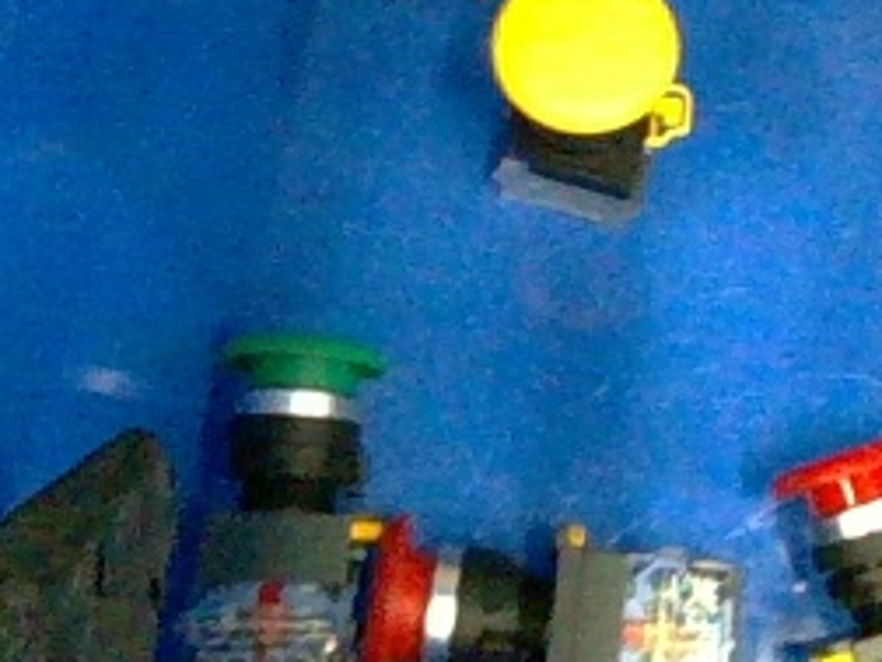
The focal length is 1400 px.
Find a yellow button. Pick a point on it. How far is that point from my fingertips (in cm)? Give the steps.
Where the fingertips would meet: pixel (734, 469), depth ≈ 10.2 cm
Yellow button: pixel (582, 36), depth ≈ 28.8 cm
Forward = object depth − fingertip depth = 28.8 − 10.2 = 18.6 cm
Right of the fingertips ≈ -1.5 cm
Down from the fingertips ≈ -5.0 cm
Total distance = √(forward² + right² + down²) = √(18.6² + (-1.5)² + (-5.0)²) = 19.3 cm
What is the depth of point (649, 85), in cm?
28.5
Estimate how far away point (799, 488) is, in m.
0.291
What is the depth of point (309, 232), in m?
0.323
